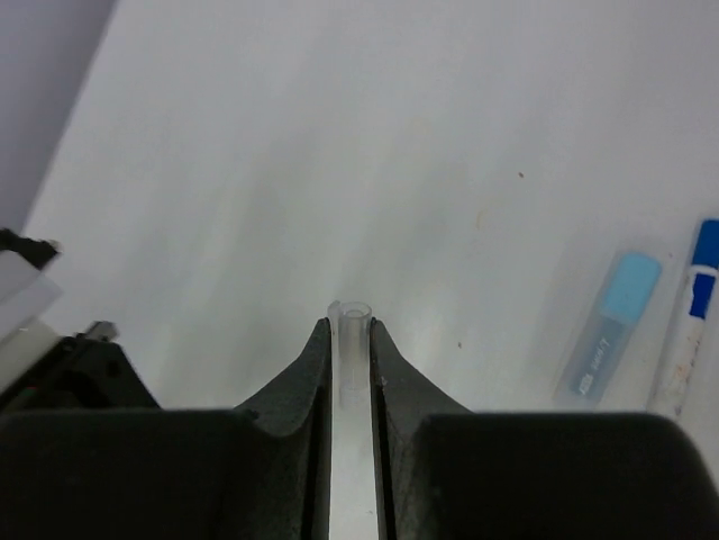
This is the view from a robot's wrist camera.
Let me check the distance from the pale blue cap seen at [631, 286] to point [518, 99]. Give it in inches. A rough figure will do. About 7 in
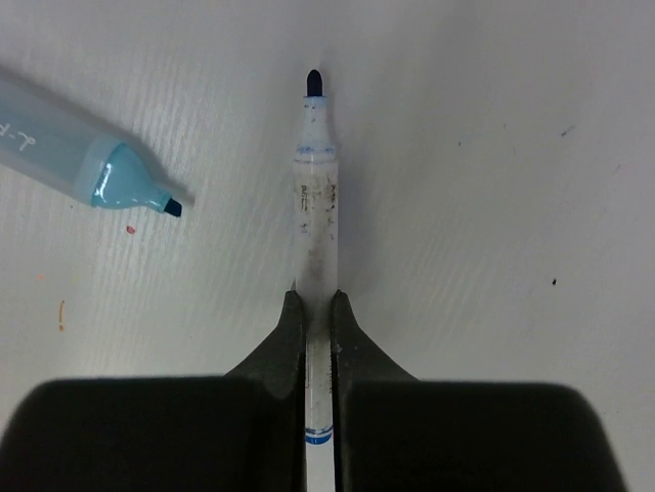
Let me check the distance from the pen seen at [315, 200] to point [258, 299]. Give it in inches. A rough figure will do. About 2 in
